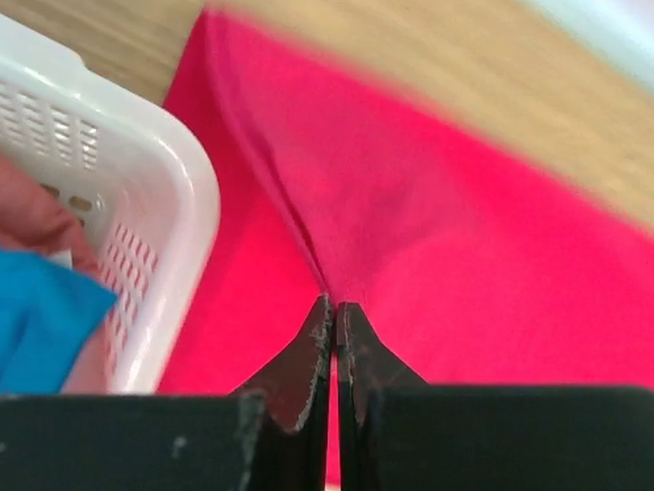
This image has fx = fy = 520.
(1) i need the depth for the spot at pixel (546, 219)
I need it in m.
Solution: 0.366 m
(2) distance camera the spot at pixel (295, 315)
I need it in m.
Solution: 0.314 m
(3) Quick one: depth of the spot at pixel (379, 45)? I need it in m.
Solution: 0.313 m
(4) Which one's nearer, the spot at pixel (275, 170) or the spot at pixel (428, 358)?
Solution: The spot at pixel (275, 170)
